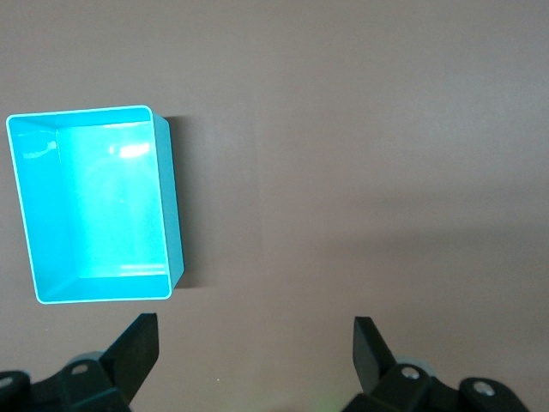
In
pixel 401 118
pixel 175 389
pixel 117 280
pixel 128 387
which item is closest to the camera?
pixel 128 387

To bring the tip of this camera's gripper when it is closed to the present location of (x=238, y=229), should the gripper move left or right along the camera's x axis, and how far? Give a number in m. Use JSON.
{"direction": "left", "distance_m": 0.064}

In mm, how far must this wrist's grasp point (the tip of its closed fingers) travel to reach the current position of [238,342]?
559

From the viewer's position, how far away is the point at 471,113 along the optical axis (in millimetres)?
600

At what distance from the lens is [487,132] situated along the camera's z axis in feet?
1.983

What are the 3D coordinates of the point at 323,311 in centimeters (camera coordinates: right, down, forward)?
(9.3, 20.2, 66.3)

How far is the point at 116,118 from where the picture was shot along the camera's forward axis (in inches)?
23.10

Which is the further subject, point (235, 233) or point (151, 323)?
point (235, 233)

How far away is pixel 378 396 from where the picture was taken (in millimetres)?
91

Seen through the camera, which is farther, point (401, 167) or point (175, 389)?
point (175, 389)

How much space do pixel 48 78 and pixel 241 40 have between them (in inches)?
14.47

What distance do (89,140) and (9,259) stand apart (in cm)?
30.0

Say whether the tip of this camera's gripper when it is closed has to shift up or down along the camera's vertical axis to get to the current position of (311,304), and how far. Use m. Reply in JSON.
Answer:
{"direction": "down", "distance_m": 0.126}

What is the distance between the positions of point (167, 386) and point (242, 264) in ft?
1.033

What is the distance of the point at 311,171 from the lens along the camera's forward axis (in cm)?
62.4

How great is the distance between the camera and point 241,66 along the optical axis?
601 millimetres

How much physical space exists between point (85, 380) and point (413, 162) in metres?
0.620

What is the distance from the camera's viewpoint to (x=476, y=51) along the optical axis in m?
0.585

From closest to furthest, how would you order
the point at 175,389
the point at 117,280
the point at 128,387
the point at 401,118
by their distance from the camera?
the point at 128,387
the point at 401,118
the point at 117,280
the point at 175,389

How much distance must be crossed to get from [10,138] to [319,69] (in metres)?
0.535

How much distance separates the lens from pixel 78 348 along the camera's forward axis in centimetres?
69.1

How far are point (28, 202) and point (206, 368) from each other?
45.9 centimetres

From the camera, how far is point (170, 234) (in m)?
0.585

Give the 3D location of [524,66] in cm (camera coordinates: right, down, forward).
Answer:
(44.0, -25.4, 58.6)

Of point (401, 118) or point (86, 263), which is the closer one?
point (401, 118)

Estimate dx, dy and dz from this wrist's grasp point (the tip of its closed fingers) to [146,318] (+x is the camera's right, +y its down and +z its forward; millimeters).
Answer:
(-46, -16, -23)

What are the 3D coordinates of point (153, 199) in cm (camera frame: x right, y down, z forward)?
(-23.9, -2.0, 64.3)
